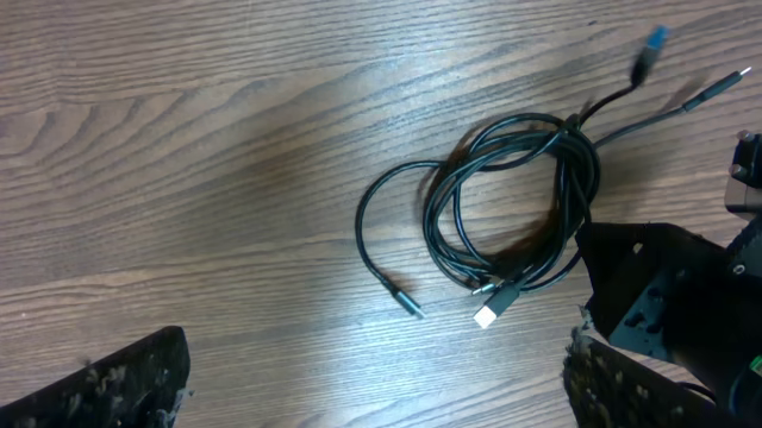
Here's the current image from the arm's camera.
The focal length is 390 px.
* **the thin black plug seen at (720, 87) lateral offset from jaws:** Right by 10 inches.
* **the thin black plug seen at (720, 87) distance along gripper axis:** 9 inches.
